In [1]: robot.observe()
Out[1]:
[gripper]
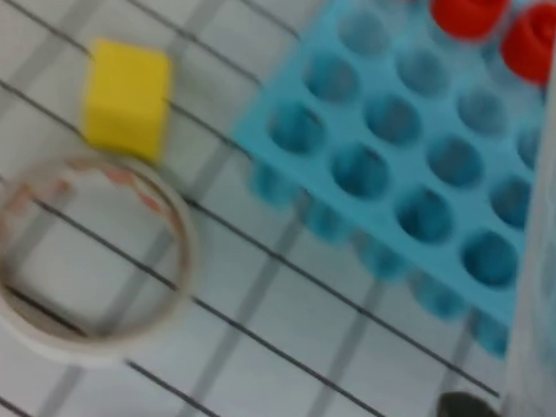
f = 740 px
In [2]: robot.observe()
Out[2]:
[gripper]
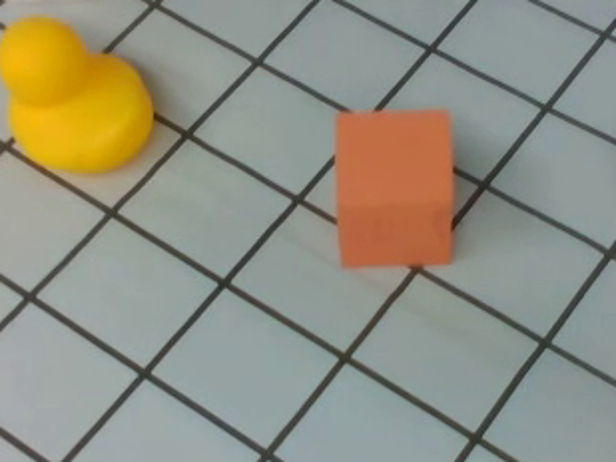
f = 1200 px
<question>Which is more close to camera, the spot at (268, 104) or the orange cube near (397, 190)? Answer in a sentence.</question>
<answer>In the comparison between the spot at (268, 104) and the orange cube near (397, 190), the closer to the camera is the orange cube near (397, 190).</answer>
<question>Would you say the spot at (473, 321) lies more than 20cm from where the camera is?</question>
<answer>Yes.</answer>
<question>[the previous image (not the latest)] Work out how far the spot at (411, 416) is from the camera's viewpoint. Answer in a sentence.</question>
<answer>In camera coordinates, the spot at (411, 416) has a depth of 34.4cm.</answer>
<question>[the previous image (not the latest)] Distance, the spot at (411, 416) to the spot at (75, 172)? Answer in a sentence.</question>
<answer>A string stretched from the spot at (411, 416) to the spot at (75, 172) would measure 19.6cm.</answer>
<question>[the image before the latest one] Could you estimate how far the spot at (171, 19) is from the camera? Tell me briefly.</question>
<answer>The spot at (171, 19) sits 41.8cm from the camera.</answer>
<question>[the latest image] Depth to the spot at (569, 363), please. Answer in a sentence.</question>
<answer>The spot at (569, 363) has a depth from the camera of 37.1cm.</answer>
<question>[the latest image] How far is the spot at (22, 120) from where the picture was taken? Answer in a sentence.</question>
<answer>The distance between the lens and the spot at (22, 120) is 41.6cm.</answer>
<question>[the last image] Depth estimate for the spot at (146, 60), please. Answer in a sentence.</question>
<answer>The camera sees the spot at (146, 60) at a depth of 45.0cm.</answer>
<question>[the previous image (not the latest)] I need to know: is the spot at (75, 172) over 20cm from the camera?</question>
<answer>Yes.</answer>
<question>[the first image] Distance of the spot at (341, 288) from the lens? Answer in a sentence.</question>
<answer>In camera coordinates, the spot at (341, 288) has a depth of 36.7cm.</answer>
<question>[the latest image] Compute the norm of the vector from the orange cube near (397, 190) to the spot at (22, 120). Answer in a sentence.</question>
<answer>A string stretched from the orange cube near (397, 190) to the spot at (22, 120) would measure 13.5cm.</answer>
